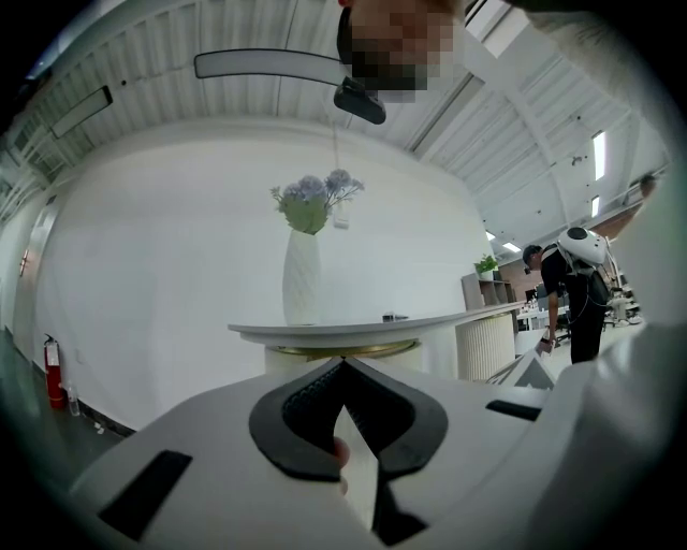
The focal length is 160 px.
Input: Guess how far the spot at <384, 318> is from the lens. Give it in cm. Tell me briefly.
Output: The camera is 71.5 centimetres from the spot at <384, 318>.
Input: How much more distant from the viewpoint is the spot at <440, 194> than the spot at <231, 346>? Give it in cm. Tell me briefly.
Output: By about 85.2 centimetres.
Input: The spot at <333, 315> is how far from the camera? Give it in cm. Tell me briefly.
Output: I'd estimate 77.7 centimetres.
Input: is the spot at <441, 194> behind the spot at <331, 149> depth-wise
Return a boolean.
Output: true
